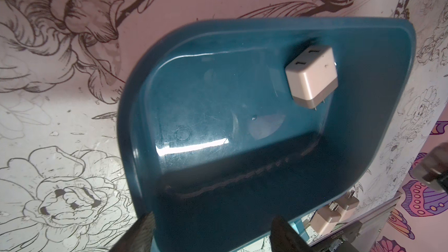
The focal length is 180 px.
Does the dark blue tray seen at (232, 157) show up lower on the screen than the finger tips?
no
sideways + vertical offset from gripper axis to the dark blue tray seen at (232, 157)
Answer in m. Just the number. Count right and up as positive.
[0.021, -0.028]
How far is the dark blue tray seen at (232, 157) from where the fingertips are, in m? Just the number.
0.101
